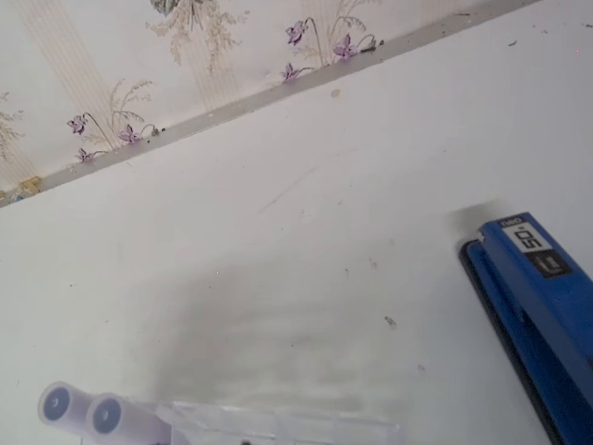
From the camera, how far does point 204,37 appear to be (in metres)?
0.375

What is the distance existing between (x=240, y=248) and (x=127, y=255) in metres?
0.097

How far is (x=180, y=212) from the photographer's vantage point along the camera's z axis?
335 millimetres

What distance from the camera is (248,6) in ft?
1.217

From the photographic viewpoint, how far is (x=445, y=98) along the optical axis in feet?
1.192

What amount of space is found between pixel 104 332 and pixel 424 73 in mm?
327

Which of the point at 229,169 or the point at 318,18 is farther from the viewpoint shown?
the point at 318,18

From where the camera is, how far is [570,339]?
211 millimetres

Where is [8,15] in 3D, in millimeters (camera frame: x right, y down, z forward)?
(-239, -163, 300)

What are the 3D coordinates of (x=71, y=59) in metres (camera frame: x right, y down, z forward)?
(-0.204, -0.141, 0.341)

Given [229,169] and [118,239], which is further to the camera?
[229,169]

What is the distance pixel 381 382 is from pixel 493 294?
78 millimetres

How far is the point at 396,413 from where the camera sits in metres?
0.242

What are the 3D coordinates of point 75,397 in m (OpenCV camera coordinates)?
(-0.091, 0.068, 0.151)

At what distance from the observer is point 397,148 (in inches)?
13.48

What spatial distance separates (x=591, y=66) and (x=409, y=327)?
0.236 meters

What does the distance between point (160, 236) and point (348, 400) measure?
0.181 metres

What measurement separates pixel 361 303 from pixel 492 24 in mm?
267

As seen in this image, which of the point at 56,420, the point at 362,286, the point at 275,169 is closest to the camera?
the point at 56,420

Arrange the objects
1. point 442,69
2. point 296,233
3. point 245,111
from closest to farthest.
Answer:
point 296,233
point 442,69
point 245,111

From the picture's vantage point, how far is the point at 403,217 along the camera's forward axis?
309 millimetres

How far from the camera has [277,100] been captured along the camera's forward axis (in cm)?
41.3

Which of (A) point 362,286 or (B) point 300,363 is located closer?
(B) point 300,363
